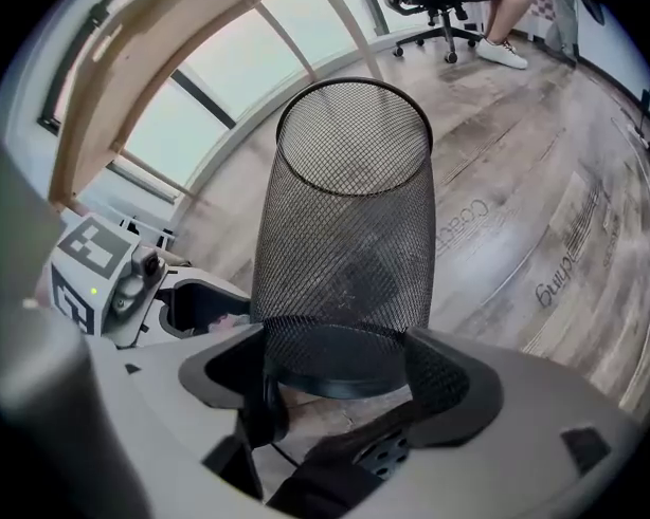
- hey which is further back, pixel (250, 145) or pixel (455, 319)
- pixel (250, 145)
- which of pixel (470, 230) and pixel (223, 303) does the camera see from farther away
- pixel (470, 230)
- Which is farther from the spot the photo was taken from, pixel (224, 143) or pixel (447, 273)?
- pixel (224, 143)
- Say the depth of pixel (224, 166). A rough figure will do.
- 896 mm
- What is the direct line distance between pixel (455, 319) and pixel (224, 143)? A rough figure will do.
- 1459 mm
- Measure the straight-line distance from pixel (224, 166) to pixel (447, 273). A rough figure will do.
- 1288 mm
